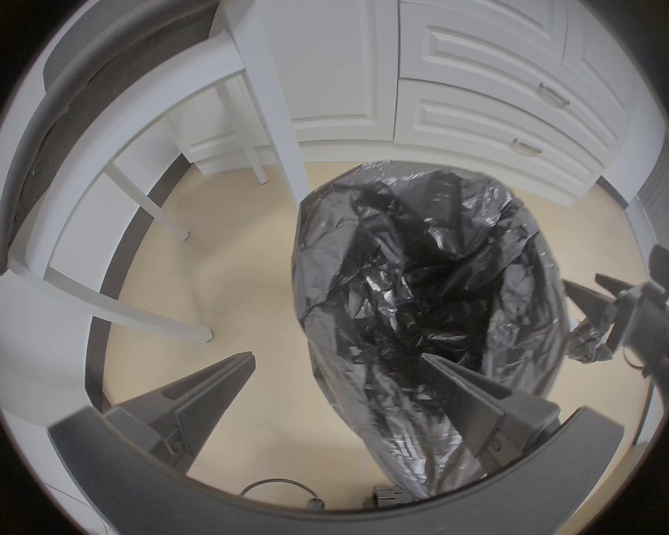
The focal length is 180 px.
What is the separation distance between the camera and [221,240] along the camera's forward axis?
18.58 inches

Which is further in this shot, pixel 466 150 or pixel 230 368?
pixel 466 150

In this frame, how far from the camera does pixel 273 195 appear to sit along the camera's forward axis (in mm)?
519

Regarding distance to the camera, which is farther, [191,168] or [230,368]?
[191,168]

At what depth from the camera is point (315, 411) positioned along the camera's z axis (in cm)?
27.6

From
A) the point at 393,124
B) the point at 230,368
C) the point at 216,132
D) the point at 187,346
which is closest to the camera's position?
the point at 230,368

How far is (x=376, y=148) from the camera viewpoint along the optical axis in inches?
18.63

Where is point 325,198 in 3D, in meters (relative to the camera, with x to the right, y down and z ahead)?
(-0.007, -0.054, 0.133)

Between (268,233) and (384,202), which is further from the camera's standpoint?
(268,233)

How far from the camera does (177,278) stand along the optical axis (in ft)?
1.45

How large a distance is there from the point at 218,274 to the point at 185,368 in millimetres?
256

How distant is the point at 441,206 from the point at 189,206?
82.7cm

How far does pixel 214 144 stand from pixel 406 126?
0.64 m

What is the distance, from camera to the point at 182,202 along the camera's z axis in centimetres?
60.1

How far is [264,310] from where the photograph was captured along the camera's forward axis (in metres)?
0.37

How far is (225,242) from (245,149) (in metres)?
0.27

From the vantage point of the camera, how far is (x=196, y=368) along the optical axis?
1.075 feet

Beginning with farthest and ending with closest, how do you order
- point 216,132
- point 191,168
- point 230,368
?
point 191,168
point 216,132
point 230,368

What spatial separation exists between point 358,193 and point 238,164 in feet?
2.30

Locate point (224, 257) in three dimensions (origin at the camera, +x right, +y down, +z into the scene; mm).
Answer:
(-298, -29, 444)

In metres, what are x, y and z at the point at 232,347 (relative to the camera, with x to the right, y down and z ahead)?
(-0.222, 0.172, 0.344)

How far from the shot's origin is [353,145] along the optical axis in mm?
479

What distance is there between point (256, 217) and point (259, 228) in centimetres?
4.7
